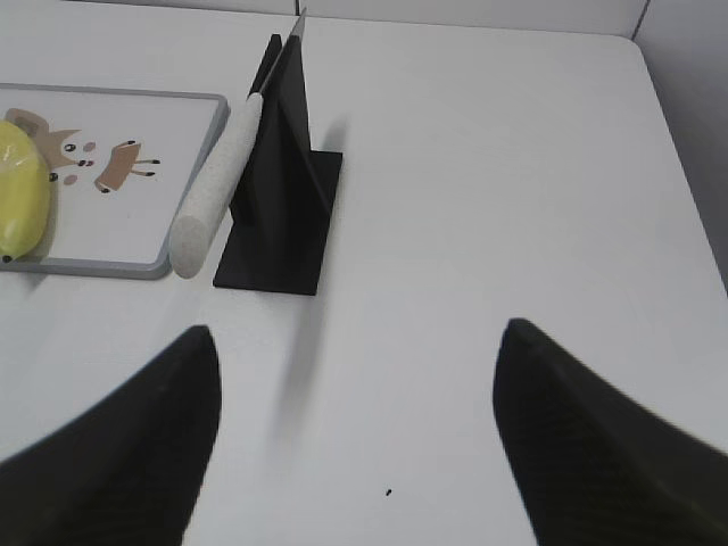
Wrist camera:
### Distance from camera to the black stand at x=279, y=228: does it exceed 90 cm? Yes or no?
No.

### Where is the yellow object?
It is on the grey-rimmed tray at the left.

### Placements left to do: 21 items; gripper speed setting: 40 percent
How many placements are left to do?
21 items

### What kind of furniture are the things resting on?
Table

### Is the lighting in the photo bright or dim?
Bright

### At what distance from the camera does pixel x=33, y=324 appear?
Roughly 40.2 cm.

### How far away from the viewer does the point at x=217, y=188 sit?
Roughly 28.5 cm.

